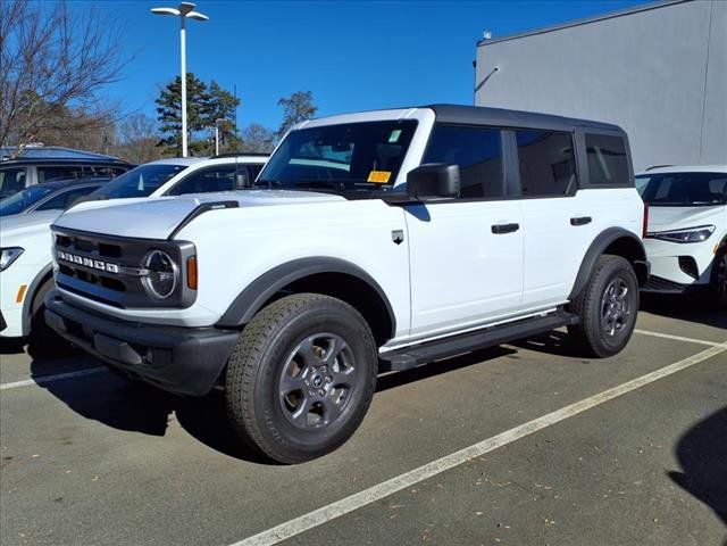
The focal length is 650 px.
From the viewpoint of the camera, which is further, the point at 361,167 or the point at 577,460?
the point at 361,167

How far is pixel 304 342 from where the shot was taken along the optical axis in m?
3.43

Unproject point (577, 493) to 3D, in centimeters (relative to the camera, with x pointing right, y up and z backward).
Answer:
(106, -108, -320)

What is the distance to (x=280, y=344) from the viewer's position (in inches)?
128

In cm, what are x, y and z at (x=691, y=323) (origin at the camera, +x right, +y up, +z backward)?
(359, -55, -711)

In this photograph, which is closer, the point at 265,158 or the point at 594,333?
the point at 594,333

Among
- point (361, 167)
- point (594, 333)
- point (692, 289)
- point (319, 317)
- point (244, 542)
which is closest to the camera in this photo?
point (244, 542)

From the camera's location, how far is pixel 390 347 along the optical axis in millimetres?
4051

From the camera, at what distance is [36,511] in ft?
10.1

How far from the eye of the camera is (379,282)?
374 centimetres

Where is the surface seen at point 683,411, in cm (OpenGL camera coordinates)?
(213, -92, -431)

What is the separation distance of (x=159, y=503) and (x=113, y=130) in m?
16.9

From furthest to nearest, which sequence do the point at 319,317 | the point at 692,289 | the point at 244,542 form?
the point at 692,289, the point at 319,317, the point at 244,542

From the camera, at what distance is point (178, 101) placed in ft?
165

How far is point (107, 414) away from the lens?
4.37 metres

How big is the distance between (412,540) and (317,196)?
2.03 metres

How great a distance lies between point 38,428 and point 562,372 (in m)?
3.84

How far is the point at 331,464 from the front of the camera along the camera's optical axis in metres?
3.56

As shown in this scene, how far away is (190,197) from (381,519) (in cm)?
226

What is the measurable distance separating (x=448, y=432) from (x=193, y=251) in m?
1.95

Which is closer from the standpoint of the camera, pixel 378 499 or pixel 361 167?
pixel 378 499

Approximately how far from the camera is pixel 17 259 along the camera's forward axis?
530 centimetres

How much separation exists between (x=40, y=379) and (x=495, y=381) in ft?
11.7
